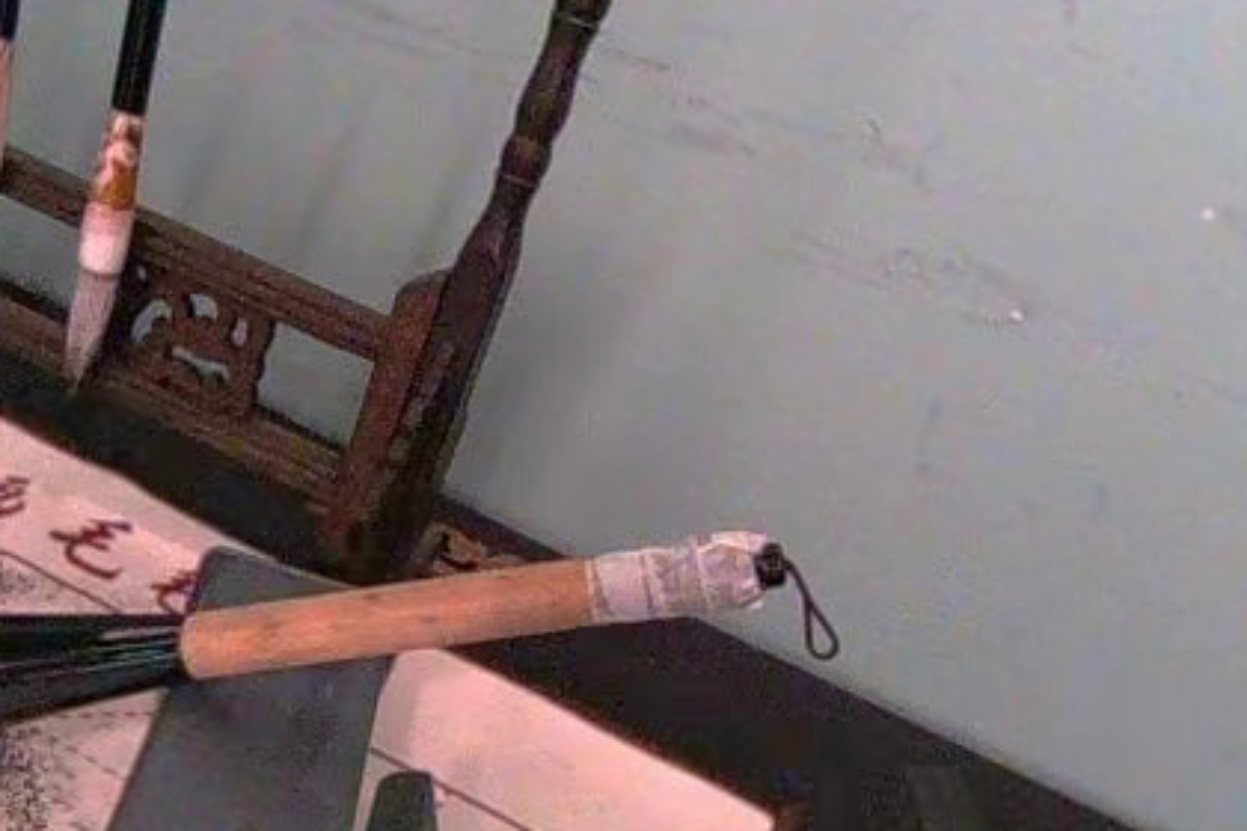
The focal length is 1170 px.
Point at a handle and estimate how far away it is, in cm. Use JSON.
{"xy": [699, 577], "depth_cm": 21.4}
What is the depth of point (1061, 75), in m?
0.354
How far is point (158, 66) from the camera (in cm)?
43.7
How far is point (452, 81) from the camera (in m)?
0.408
